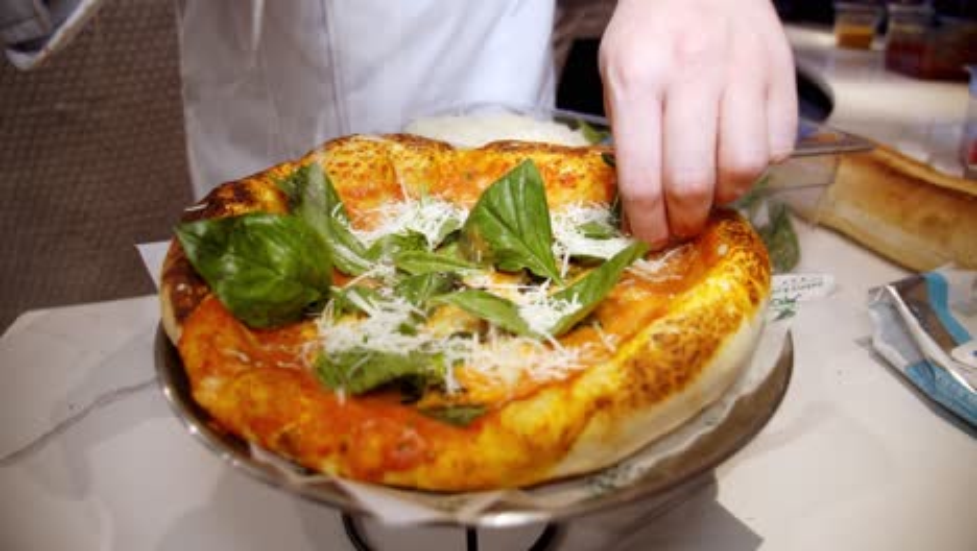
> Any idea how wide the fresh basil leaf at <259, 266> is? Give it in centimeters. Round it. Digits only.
5
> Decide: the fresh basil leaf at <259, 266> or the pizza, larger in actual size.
pizza
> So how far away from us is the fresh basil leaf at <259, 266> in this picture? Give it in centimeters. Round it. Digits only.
49
